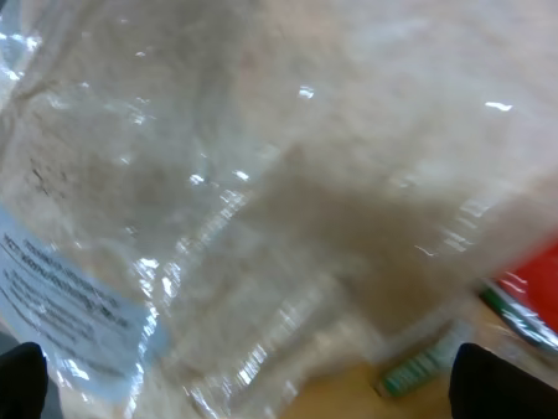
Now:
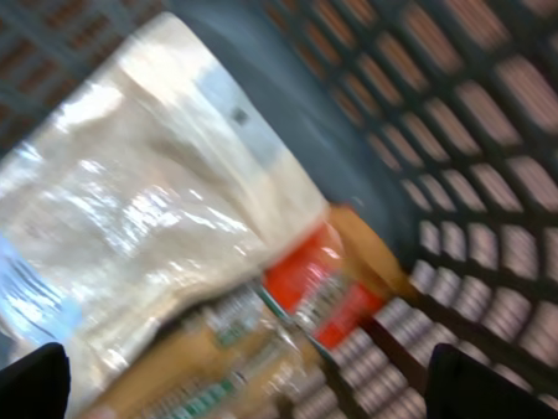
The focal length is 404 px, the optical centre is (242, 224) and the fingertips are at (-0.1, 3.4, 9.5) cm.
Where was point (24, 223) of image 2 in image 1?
[21, 168]
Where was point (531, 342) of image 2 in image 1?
out of view
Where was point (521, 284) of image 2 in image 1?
out of view
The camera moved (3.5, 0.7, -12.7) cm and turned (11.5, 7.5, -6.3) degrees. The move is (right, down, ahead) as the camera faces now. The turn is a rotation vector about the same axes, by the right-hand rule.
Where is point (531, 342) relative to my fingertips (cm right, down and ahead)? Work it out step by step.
In image 1: out of view, so can't triangulate
Depth by eye ≈ 16.2 cm
Right of the camera = (x - centre x) · depth / focal length = (531 - 242) · 16.2 / 404 = 11.6 cm
Down from the camera = (y - centre y) · depth / focal length = (342 - 224) · 16.2 / 404 = 4.7 cm
From the fingertips = (right, down, depth) - fingertips = (11.6, 4.7, 16.2) - (-0.1, 3.4, 9.5) = (11.7, 1.3, 6.7) cm
Would the fingertips close on that exact spot? no
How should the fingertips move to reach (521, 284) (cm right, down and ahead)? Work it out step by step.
In image 1: out of view, so can't triangulate
Depth by eye ≈ 17.7 cm
Right of the camera ≈ 12.4 cm
Down from the camera ≈ 2.7 cm
From the fingertips = (right, down, depth) - fingertips = (12.4, 2.7, 17.7) - (-0.1, 3.4, 9.5) = (12.5, -0.7, 8.2) cm
Would the fingertips close on that exact spot? no
